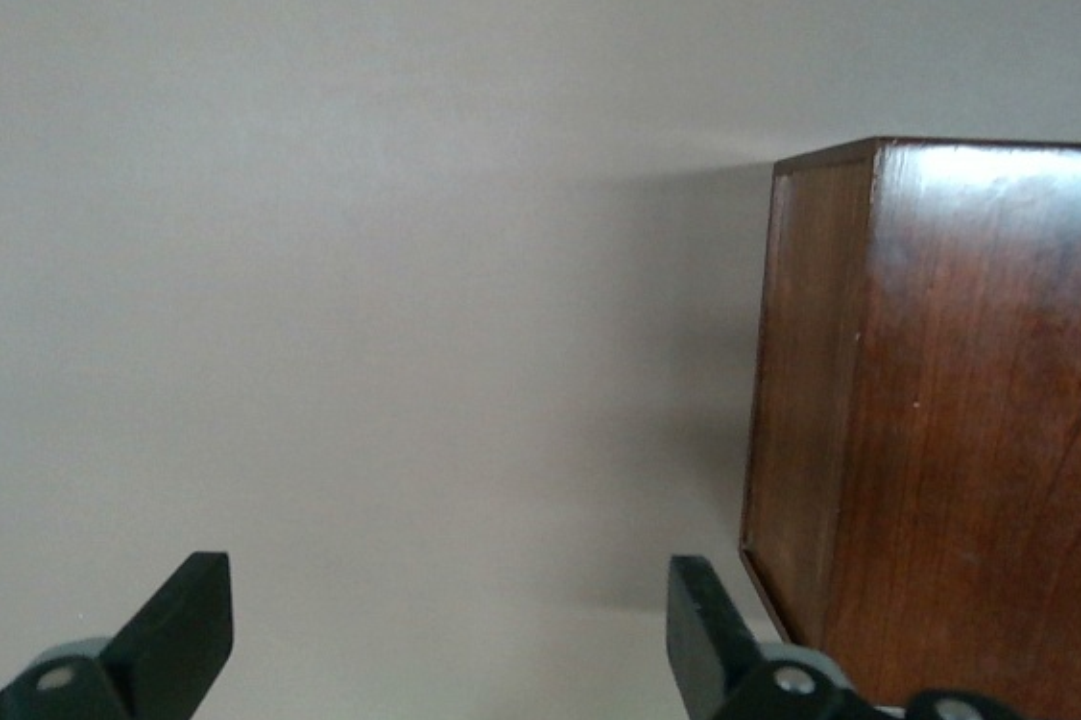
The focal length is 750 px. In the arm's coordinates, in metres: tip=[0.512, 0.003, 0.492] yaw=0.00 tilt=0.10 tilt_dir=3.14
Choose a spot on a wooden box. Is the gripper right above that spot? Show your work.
Wooden box: pixel (922, 521)
Where the gripper would land: (541, 333)
Error right in the picture ≈ 0.232 m
Error up in the picture ≈ -0.088 m
Picture right, in the arm's axes = (cos(yaw), sin(yaw)) = (cos(0.00), sin(0.00)) = (1.000, 0.000)
Picture up, in the arm's axes = (-sin(yaw), cos(yaw)) = (0.000, 1.000)
Move = error right × picture right + error up × picture up = 0.232 × (1.000, 0.000) + (-0.088) × (0.000, 1.000) = (0.232, -0.088) m
Target = tip + move = (0.512, 0.003) + (0.232, -0.088) = (0.744, -0.085) m
Distance to move = √(0.232² + (-0.088)²) = 0.248 m
Lined up (within 0.02 m)? 0.248 ≥ 0.02, so no
